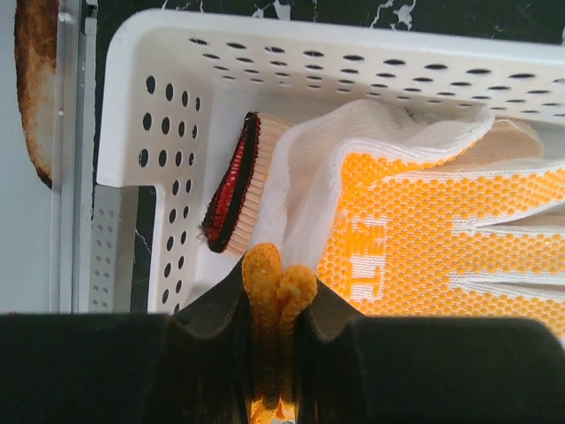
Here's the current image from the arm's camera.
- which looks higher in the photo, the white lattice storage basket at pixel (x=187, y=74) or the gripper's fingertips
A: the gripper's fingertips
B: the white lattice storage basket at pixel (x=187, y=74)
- B: the white lattice storage basket at pixel (x=187, y=74)
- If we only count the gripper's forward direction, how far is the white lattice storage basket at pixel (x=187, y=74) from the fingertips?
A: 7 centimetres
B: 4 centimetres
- A: 7 centimetres
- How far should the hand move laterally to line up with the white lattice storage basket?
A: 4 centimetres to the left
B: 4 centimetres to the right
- A: 4 centimetres to the left
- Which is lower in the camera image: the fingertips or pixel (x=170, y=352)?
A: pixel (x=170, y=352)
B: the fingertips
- A: pixel (x=170, y=352)
